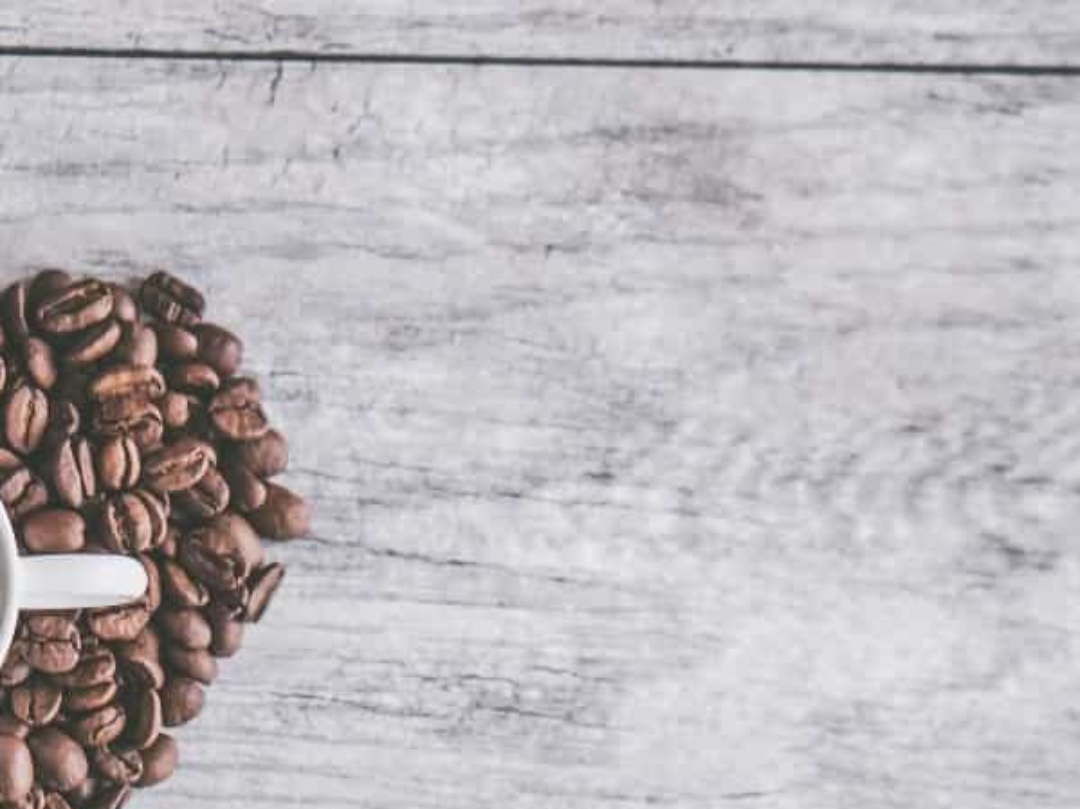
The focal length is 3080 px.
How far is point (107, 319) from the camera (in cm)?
56.2
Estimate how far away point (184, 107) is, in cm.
57.8
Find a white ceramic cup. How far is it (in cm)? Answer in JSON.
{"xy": [2, 566], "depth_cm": 52.8}
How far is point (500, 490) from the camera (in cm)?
58.1
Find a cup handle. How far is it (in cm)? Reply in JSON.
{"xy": [78, 581], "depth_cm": 52.3}
